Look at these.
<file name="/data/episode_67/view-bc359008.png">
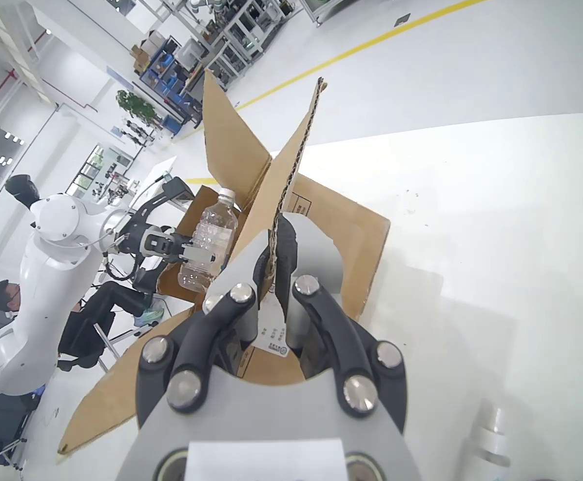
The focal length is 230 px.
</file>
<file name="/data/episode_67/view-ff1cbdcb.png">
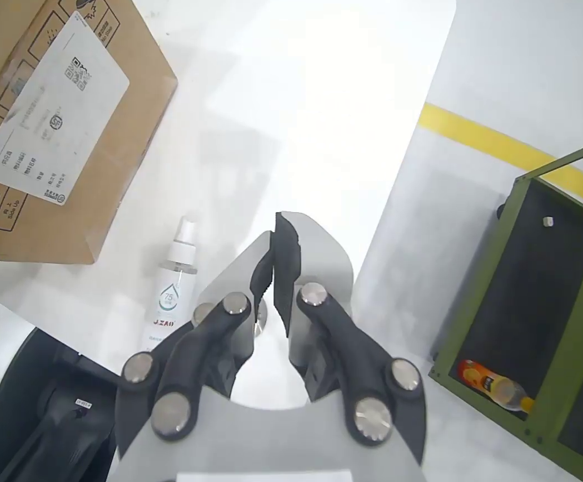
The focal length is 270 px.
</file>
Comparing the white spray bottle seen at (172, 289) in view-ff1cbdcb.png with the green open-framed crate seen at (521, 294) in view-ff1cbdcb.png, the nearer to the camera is the white spray bottle.
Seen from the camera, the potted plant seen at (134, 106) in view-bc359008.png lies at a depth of 16 feet.
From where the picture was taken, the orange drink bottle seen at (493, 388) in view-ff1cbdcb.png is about 2 feet away.
